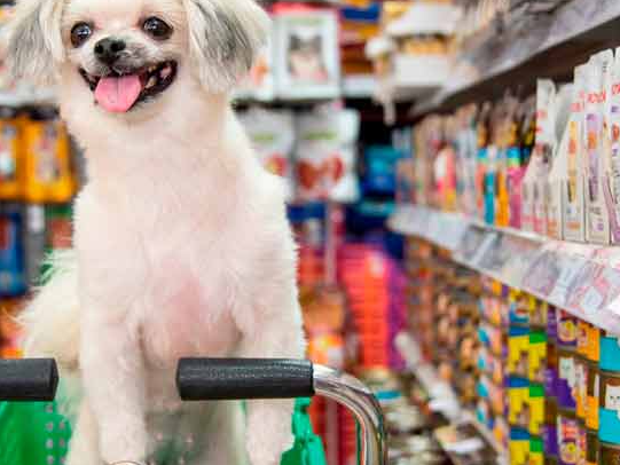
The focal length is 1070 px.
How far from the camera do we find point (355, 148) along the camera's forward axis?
5.00 m

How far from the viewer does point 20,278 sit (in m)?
4.50

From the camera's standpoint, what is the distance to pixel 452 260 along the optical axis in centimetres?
303

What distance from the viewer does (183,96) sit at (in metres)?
1.76

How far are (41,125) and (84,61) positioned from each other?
2700 mm

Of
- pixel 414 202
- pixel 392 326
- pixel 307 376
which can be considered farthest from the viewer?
pixel 392 326

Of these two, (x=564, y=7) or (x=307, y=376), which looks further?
(x=564, y=7)

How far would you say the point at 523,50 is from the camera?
2224mm

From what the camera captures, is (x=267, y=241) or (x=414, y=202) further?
(x=414, y=202)

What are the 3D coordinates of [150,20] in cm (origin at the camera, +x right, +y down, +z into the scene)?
(-27, -36, 180)

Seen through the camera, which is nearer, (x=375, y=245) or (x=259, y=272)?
(x=259, y=272)

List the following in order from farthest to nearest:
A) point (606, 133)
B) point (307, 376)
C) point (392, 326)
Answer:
point (392, 326) > point (606, 133) > point (307, 376)

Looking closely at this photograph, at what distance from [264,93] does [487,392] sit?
2.06 m

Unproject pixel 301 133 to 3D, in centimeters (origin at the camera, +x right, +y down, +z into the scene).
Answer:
(-4, -41, 449)

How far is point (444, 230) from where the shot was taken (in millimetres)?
2935

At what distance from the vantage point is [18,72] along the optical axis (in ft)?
5.99

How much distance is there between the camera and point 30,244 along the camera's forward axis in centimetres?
449

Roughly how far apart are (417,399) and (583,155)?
6.16 ft

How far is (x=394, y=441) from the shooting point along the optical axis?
10.5 ft

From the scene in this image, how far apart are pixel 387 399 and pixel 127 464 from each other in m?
2.45

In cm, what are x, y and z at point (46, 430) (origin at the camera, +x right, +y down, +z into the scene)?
(-55, 41, 220)

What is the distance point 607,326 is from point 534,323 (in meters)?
0.70

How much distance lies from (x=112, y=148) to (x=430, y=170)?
184 cm
